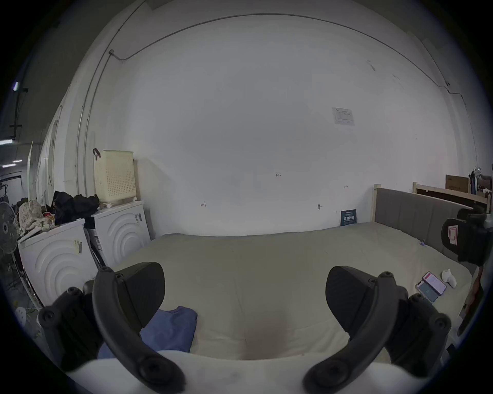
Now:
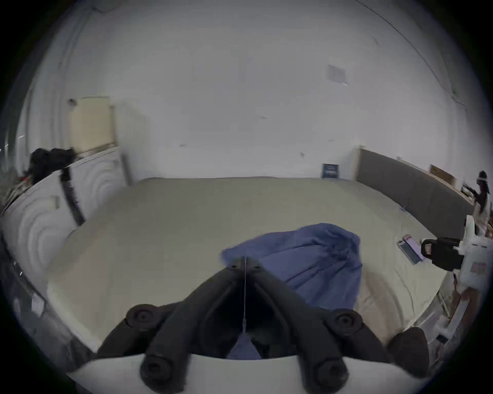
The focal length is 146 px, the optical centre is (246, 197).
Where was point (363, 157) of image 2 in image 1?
[379, 196]
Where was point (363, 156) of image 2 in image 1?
[378, 196]
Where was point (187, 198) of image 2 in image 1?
[208, 259]
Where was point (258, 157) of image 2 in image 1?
[276, 214]
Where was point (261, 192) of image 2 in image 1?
[280, 252]
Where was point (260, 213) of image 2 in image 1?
[277, 276]
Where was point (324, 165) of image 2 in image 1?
[342, 213]
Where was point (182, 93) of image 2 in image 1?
[199, 154]
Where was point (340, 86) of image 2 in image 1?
[347, 127]
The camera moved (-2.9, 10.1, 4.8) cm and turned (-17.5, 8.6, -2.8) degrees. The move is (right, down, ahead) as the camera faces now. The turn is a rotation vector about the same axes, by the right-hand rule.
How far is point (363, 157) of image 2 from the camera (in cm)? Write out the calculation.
Match in image 1: (379, 196)
Lens distortion: too large to triangulate
Depth ~ 100.6 cm
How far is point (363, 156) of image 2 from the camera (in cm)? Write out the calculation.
Match in image 1: (378, 196)
Lens distortion: too large to triangulate
Depth ~ 101.1 cm
